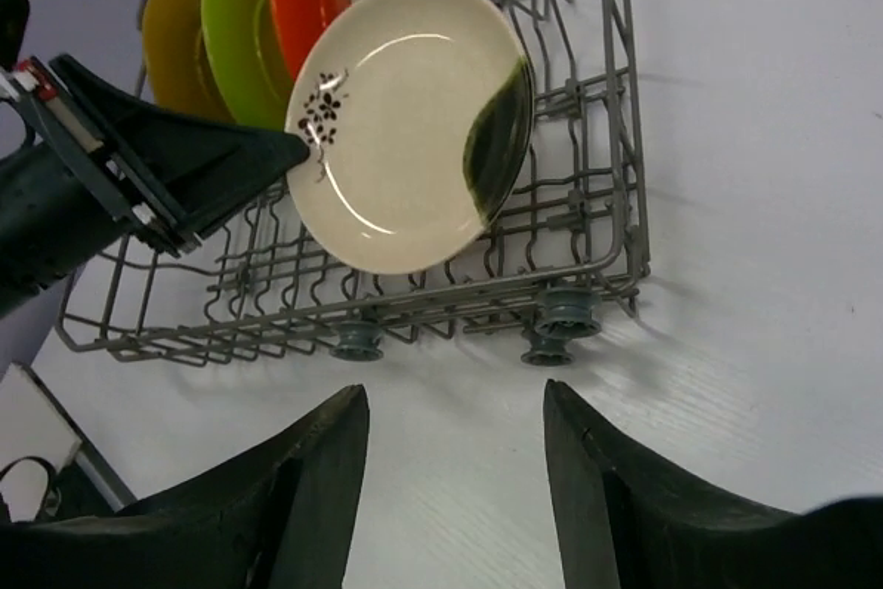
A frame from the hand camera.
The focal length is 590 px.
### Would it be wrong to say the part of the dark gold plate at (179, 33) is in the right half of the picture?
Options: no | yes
yes

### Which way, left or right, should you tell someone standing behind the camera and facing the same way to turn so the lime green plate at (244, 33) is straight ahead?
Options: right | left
left

